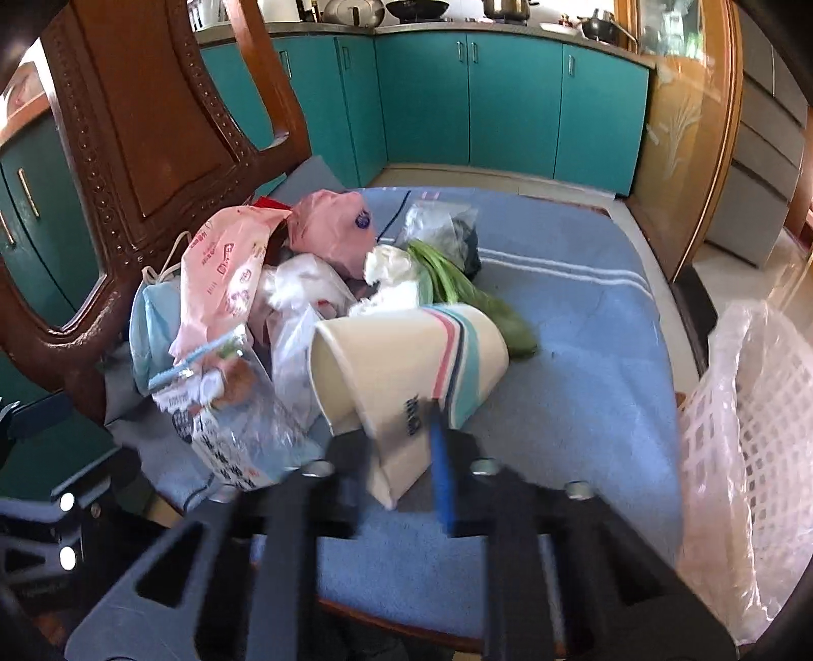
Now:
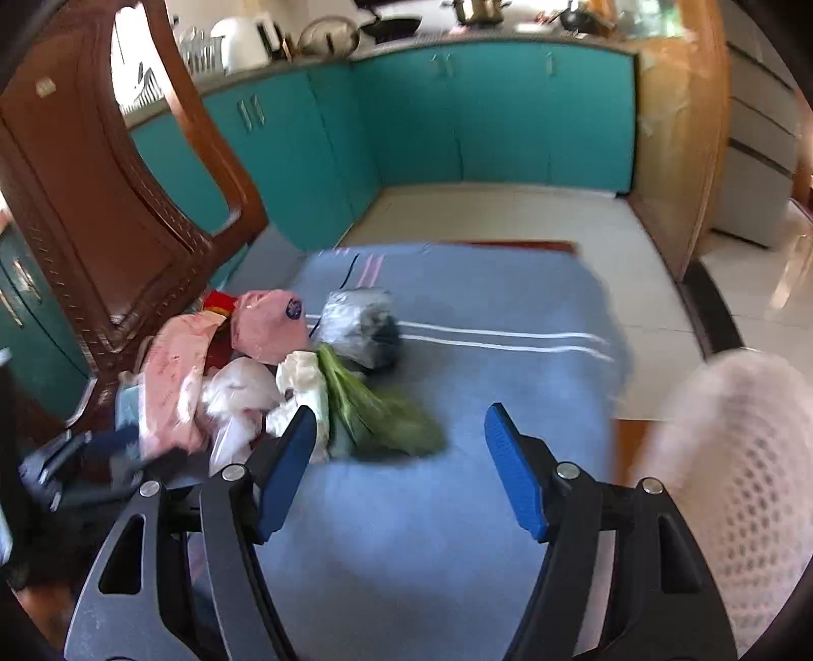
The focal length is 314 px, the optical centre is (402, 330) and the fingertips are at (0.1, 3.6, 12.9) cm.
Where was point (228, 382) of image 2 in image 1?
[301, 271]
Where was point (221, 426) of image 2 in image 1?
[289, 318]
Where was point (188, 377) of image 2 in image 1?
[244, 265]
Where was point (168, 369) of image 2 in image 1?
[215, 258]
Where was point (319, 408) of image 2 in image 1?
[419, 297]
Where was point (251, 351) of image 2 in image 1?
[321, 248]
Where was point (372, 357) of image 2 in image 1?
[463, 260]
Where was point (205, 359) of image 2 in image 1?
[265, 250]
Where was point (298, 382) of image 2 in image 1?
[392, 273]
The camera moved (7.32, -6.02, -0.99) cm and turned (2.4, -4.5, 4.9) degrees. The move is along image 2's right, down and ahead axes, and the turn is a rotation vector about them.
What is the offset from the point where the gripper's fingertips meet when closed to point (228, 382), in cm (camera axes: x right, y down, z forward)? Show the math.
In image 1: (301, 271)
Lens distortion: too large to triangulate
Depth ~ 19.4 cm
Right of the camera ~ -12.2 cm
Down from the camera ~ 3.7 cm
From the fingertips = (right, down, depth) - fingertips = (-12.2, 3.7, 19.4) - (0.1, 3.6, 12.9) = (-12.3, 0.1, 6.5) cm
Between the fingers? no
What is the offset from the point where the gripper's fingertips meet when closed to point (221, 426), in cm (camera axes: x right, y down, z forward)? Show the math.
In image 1: (289, 318)
Lens distortion: too large to triangulate
Depth ~ 18.2 cm
Right of the camera ~ -12.5 cm
Down from the camera ~ 6.6 cm
From the fingertips = (right, down, depth) - fingertips = (-12.5, 6.6, 18.2) - (0.1, 3.6, 12.9) = (-12.6, 3.0, 5.3) cm
Between the fingers? no
